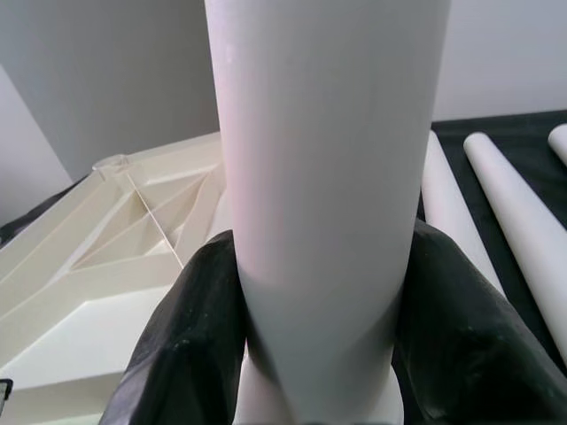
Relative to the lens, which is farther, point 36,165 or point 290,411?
point 36,165

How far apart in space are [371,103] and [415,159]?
0.013 metres

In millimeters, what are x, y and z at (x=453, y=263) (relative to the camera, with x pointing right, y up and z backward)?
(30, -10, -63)

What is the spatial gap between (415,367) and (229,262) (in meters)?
0.040

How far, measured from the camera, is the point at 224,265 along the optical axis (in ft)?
0.225

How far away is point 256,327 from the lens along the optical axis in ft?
0.235

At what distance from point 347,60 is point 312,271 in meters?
0.033

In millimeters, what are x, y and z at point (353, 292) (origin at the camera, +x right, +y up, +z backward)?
(12, -15, -62)

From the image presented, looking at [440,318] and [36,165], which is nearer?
[440,318]

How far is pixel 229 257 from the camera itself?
0.071 m

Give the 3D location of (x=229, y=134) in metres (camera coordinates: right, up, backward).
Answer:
(-0.009, 0.012, -0.060)

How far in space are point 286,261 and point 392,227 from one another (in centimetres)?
1.9

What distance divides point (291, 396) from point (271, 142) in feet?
0.172

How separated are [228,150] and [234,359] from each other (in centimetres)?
3.8

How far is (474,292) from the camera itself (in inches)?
2.29

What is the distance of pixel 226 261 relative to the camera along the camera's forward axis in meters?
0.069

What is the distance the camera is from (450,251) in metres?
0.066

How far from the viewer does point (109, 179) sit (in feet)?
1.292

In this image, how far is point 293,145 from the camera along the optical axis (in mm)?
55

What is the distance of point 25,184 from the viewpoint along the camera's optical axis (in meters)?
0.844

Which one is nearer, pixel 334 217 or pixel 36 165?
pixel 334 217
